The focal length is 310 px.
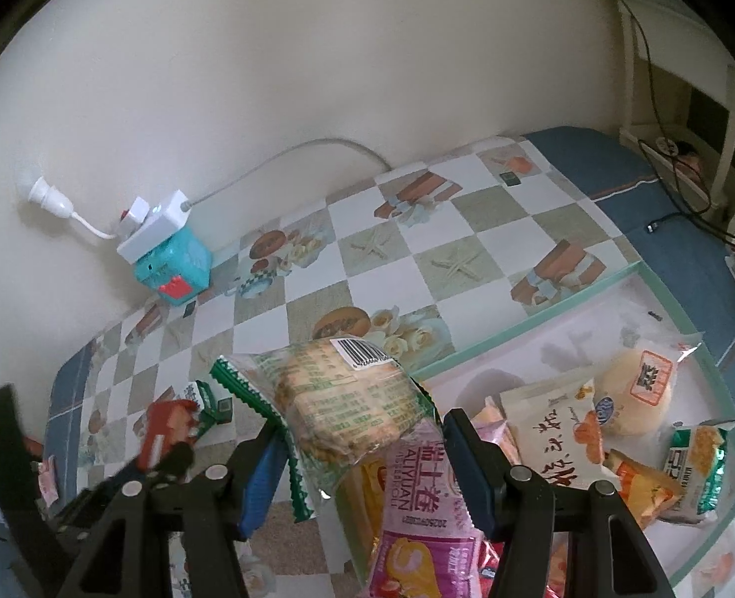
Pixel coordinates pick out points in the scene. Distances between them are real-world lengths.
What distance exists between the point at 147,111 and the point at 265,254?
0.241m

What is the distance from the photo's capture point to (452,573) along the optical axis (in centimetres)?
8.5

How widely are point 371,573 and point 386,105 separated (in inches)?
16.42

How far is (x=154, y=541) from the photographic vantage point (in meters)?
0.042

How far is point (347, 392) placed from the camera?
0.310 feet

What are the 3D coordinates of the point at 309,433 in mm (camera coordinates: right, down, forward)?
(-18, 40, 85)

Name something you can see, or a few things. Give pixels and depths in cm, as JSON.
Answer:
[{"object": "pale green-rimmed tray", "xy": [534, 319], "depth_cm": 18.6}, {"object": "pink packet", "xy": [424, 519], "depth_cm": 10.1}]

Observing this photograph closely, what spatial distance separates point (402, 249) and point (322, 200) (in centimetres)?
14.3

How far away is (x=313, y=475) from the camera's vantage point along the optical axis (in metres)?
0.086

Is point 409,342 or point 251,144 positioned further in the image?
point 251,144

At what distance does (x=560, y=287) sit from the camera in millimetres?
217

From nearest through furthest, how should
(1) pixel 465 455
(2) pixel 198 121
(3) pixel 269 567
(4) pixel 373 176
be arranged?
(1) pixel 465 455 < (3) pixel 269 567 < (2) pixel 198 121 < (4) pixel 373 176

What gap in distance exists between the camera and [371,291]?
27.2 cm

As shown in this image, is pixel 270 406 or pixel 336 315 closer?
pixel 270 406

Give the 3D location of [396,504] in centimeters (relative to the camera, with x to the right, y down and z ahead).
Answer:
(1.3, 8.8, 11.1)

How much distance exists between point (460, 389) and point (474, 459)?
127 millimetres

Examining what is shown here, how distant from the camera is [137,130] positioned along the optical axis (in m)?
0.239

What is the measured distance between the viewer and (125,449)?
0.829ft
